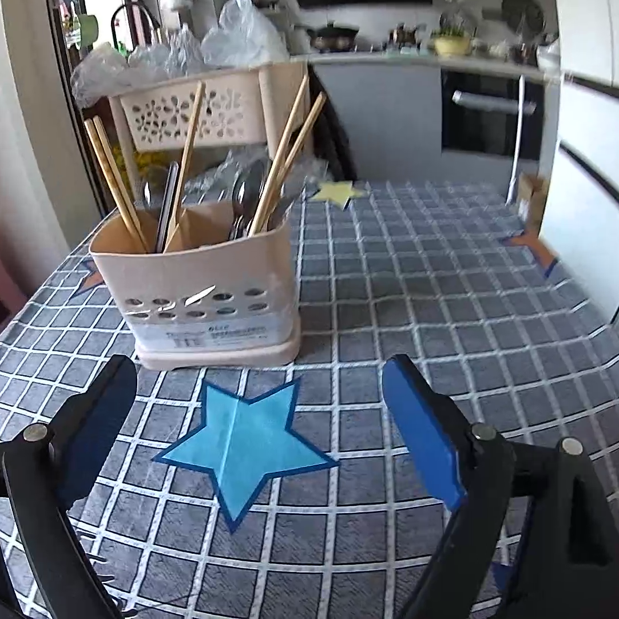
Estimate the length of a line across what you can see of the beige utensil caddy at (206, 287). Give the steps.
Real span ≈ 14.5 cm
Opposite edges: (114, 298), (295, 278)
Span in pixels = sqrt((295 - 114)^2 + (298 - 278)^2) = 182 px
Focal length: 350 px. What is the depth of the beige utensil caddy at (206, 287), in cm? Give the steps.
Depth = focal length * real span / span in pixels = 350 * 14.5 / 182 = 27.9 cm
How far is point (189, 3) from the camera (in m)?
1.649
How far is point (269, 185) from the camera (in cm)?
26.1
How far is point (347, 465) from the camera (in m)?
0.210
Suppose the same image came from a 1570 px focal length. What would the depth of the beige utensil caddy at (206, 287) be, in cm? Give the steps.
Depth = focal length * real span / span in pixels = 1570 * 14.5 / 182 = 125.1 cm
